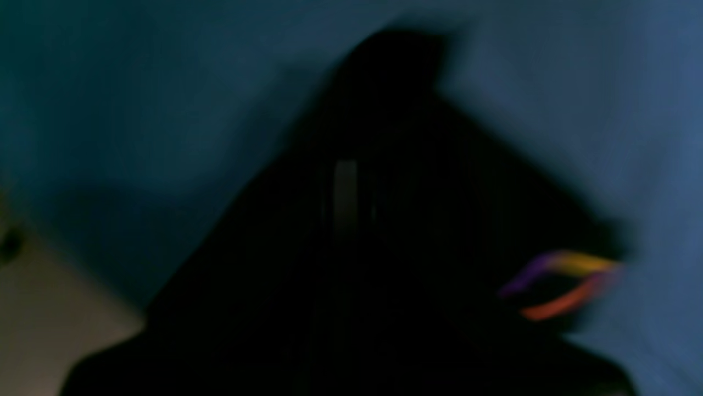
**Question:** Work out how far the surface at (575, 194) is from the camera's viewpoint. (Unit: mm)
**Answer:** Maybe 210 millimetres.

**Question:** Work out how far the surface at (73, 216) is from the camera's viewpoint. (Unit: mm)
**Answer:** Maybe 208 millimetres.

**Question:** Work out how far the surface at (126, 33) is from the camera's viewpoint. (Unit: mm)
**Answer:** Maybe 229 millimetres.

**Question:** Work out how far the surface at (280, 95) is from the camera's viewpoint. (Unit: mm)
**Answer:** Maybe 222 millimetres.

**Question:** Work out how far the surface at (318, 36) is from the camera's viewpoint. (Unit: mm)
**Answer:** Maybe 229 millimetres.

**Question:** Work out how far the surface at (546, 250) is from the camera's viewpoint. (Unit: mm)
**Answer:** Maybe 198 millimetres.

